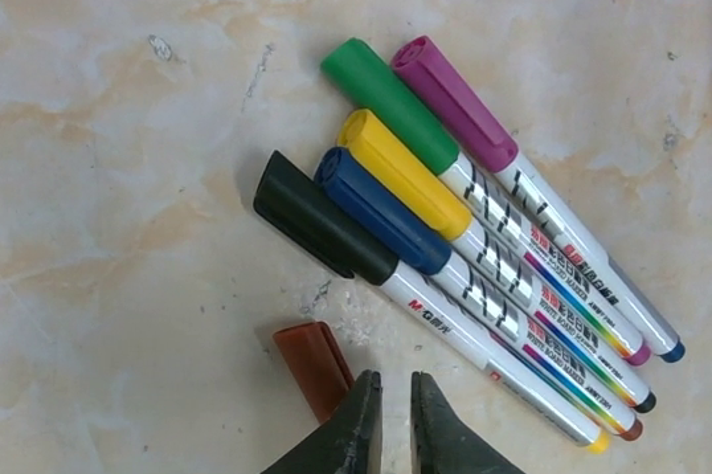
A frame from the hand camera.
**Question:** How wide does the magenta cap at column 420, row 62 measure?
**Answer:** about 1.1 cm

